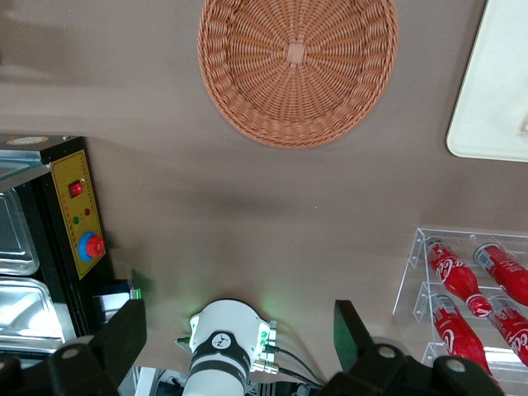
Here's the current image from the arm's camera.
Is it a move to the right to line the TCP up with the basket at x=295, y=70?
yes

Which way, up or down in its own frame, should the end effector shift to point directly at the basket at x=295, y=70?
up

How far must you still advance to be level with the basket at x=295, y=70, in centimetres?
39.5 centimetres

